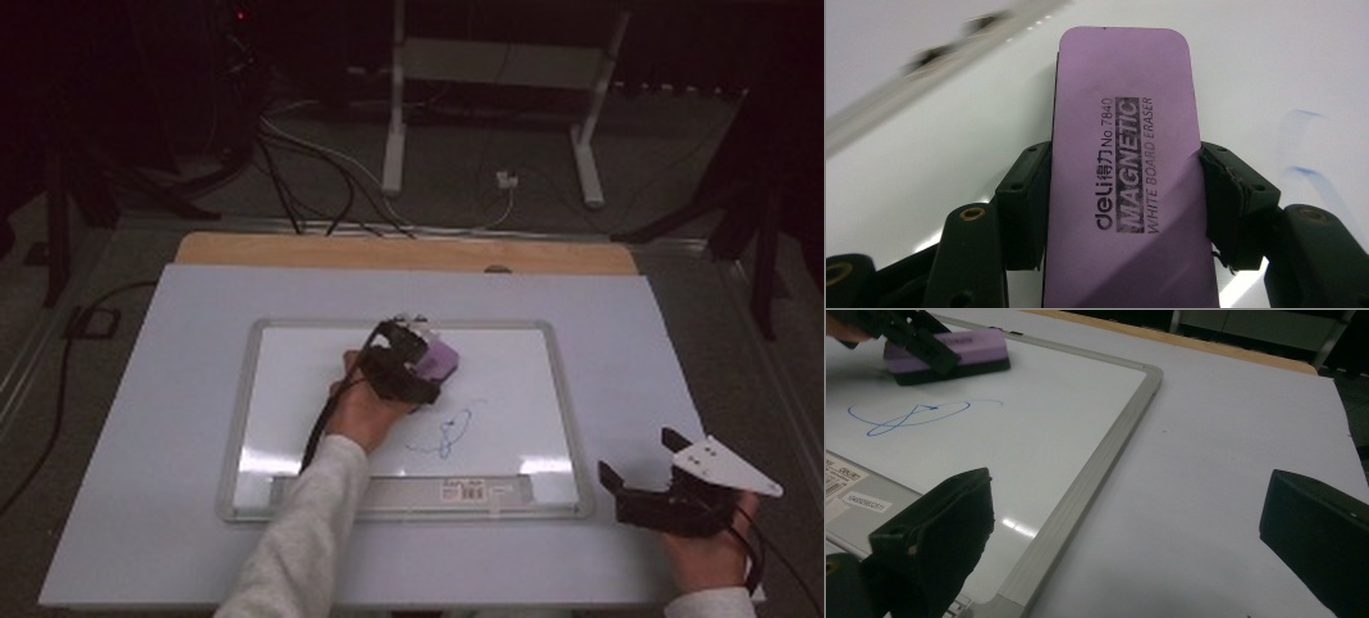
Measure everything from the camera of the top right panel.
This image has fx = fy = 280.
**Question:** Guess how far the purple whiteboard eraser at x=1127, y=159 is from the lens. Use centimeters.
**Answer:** 8.4

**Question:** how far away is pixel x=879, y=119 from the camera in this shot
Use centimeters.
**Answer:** 12.9

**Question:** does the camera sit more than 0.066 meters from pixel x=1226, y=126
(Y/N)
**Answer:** Y

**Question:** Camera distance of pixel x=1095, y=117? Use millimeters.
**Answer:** 88

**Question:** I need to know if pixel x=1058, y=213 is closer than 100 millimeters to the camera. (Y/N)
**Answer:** Y

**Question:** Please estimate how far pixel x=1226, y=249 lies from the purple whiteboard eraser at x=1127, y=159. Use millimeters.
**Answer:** 36

